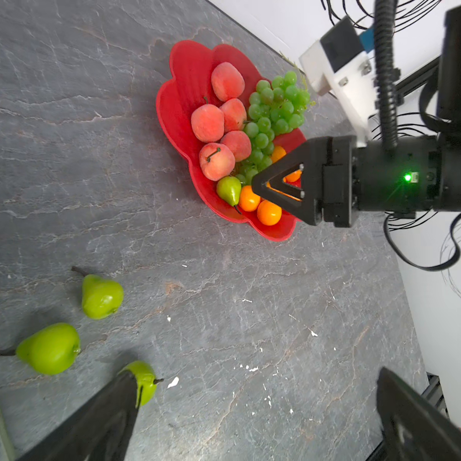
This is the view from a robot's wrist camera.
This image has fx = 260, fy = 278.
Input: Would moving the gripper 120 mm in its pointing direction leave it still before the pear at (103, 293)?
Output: No.
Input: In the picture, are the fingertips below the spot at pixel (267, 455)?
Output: No.
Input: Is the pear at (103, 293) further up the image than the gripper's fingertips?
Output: Yes.
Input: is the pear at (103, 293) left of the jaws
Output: Yes.
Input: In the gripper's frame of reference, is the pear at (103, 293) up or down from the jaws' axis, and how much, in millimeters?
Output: 41 mm down.
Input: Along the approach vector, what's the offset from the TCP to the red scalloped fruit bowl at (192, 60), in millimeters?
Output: 301 mm.
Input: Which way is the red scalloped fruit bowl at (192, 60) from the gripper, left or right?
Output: Left.
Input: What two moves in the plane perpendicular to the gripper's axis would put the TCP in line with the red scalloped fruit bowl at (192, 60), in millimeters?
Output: 77 mm to the left, 121 mm up.
